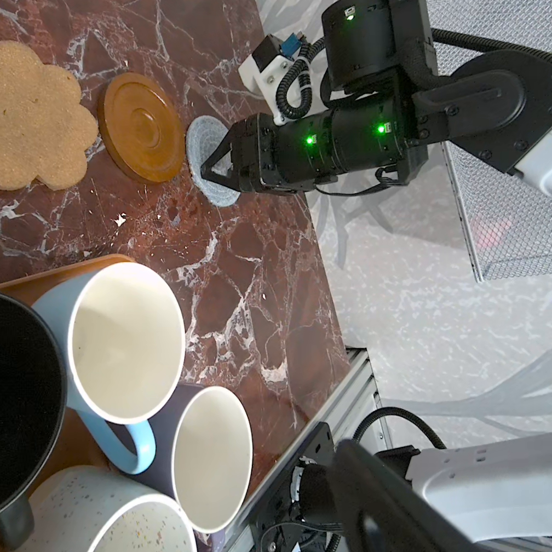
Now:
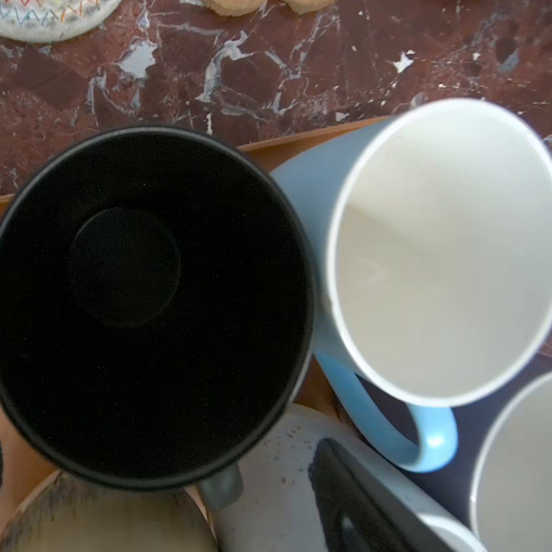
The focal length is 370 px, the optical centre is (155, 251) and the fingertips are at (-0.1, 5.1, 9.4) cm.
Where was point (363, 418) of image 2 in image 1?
[112, 451]
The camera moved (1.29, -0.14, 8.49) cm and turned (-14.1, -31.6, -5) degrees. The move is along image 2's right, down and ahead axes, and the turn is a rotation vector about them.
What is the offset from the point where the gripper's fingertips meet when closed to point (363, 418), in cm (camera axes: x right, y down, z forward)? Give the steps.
Same point in image 1: (112, 451)
Lens distortion: small, but non-square pixels can throw off triangulation
Depth ≈ 15.2 cm
Right of the camera ≈ 8.6 cm
Down from the camera ≈ 6.5 cm
From the fingertips = (right, down, depth) - fingertips = (8.6, 6.5, 15.2) - (-0.1, 5.1, 9.4) = (8.7, 1.4, 5.8) cm
Between the fingers? no
